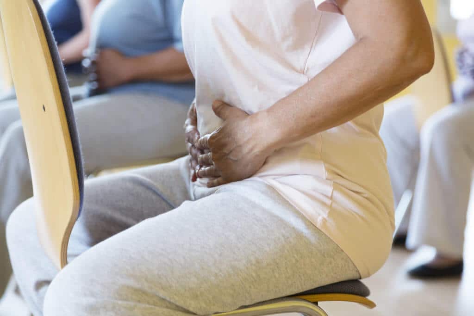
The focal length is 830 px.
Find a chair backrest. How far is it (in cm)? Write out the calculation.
Location: (433, 85)
Edges: (420, 129), (439, 32)
Apparent size = √((439 - 420)² + (129 - 32)²) = 99 px
True size ≈ 31.5 cm
Distance from the camera = focal length · true size / apparent size = 830 · 31.5 / 99 = 264.1 cm
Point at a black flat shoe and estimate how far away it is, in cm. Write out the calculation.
Location: (436, 271)
Edges: (408, 273), (462, 269)
Apparent size = √((462 - 408)² + (273 - 269)²) = 54 px
True size ≈ 16.6 cm
Distance from the camera = focal length · true size / apparent size = 830 · 16.6 / 54 = 255.1 cm
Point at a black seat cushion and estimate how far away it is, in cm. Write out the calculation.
Location: (341, 288)
Edges: (296, 295), (368, 288)
Apparent size = √((368 - 296)² + (295 - 288)²) = 72 px
True size ≈ 13.0 cm
Distance from the camera = focal length · true size / apparent size = 830 · 13.0 / 72 = 149.9 cm
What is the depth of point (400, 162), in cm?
284.8
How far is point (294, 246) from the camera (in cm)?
144.3
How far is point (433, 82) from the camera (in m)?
2.64
